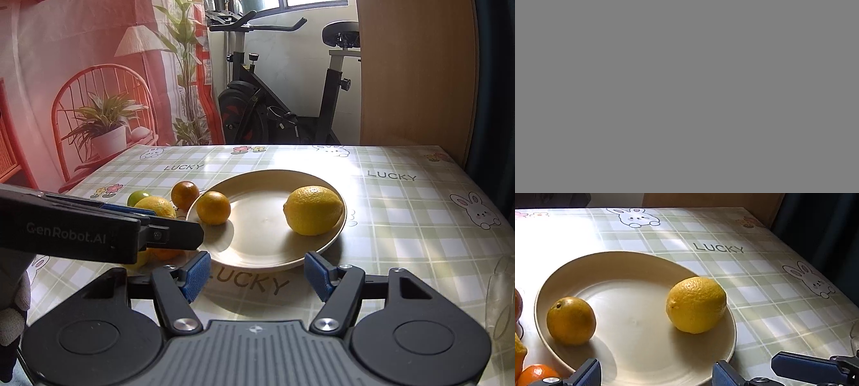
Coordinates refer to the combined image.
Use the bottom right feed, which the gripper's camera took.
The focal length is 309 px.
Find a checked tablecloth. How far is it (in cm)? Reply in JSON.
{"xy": [764, 303], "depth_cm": 38.4}
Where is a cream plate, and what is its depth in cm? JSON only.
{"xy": [661, 377], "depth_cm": 25.9}
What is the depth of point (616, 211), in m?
0.51
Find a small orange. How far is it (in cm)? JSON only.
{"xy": [571, 321], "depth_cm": 24.5}
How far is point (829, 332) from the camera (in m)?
0.36
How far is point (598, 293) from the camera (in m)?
0.33
